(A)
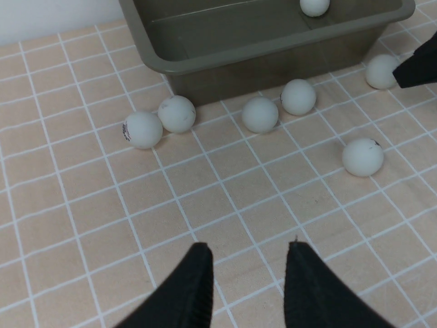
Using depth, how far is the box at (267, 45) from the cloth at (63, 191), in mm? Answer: About 246mm
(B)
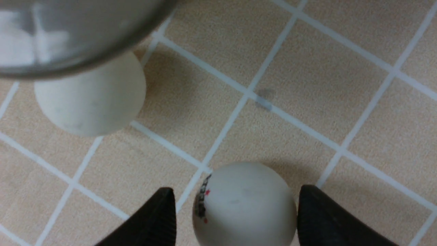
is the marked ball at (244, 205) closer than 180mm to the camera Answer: Yes
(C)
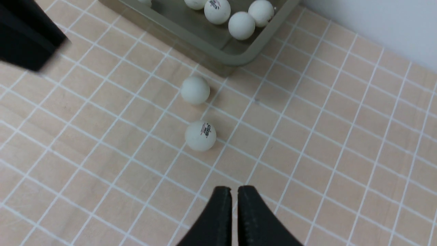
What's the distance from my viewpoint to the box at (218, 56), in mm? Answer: About 359mm
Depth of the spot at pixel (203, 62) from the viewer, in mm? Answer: About 438mm
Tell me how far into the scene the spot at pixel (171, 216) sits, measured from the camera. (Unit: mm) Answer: About 373mm
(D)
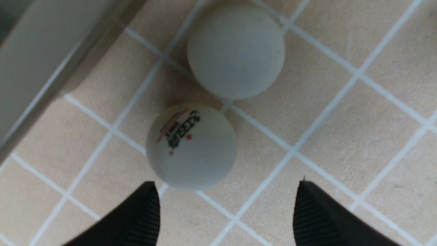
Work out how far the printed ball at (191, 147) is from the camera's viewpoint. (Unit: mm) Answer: About 122mm
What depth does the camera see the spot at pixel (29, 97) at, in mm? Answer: About 66mm
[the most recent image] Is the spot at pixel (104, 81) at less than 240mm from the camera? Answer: Yes
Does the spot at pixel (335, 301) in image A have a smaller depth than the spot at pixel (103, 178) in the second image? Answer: Yes
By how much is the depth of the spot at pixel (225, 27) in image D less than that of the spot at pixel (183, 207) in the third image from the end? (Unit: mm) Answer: 30mm
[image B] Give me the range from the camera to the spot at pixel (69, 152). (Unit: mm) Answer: About 145mm
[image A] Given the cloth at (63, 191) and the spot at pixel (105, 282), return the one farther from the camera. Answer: The cloth at (63, 191)
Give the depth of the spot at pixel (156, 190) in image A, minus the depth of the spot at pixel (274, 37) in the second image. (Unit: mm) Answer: 278mm
